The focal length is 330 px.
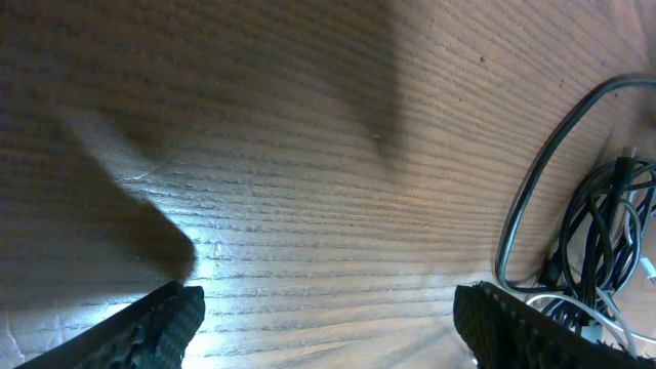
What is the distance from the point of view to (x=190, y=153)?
0.087m

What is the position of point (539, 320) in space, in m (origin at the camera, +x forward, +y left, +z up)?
(0.068, -0.043, -0.028)

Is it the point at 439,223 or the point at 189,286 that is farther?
the point at 439,223

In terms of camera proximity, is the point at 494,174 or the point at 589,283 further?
the point at 589,283

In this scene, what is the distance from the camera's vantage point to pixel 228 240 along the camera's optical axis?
102 millimetres

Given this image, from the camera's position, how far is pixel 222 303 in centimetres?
11.0

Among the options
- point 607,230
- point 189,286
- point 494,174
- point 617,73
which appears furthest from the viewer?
point 607,230

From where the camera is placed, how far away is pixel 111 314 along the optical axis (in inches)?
3.60

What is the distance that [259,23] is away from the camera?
0.274ft

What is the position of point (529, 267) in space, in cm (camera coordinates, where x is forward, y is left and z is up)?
(23.3, -14.0, -5.8)

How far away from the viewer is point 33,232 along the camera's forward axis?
7.5cm

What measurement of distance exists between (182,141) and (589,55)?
201 mm

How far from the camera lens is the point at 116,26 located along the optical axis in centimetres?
6.9

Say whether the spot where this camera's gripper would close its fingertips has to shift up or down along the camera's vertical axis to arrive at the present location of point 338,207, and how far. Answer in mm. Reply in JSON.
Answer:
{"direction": "up", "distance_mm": 26}

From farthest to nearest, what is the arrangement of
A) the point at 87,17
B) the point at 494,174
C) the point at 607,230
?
1. the point at 607,230
2. the point at 494,174
3. the point at 87,17

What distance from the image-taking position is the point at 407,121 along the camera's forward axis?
0.122 metres

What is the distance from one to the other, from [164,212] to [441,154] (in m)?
0.105

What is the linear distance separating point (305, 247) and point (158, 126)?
2.47 inches

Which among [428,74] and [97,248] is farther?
[428,74]

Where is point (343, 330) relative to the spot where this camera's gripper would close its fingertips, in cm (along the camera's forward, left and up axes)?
(5.4, -0.7, -3.2)

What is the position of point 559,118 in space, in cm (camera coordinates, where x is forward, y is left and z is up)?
(17.9, -12.4, 3.6)

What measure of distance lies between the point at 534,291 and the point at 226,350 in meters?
0.215

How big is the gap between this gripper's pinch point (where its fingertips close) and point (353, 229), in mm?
38

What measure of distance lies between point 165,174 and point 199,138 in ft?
0.041

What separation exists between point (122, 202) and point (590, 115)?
0.791 feet

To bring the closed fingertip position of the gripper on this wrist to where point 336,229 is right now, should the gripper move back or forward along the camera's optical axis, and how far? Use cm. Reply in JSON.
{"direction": "forward", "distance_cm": 2.8}

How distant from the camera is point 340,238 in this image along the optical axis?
0.415ft
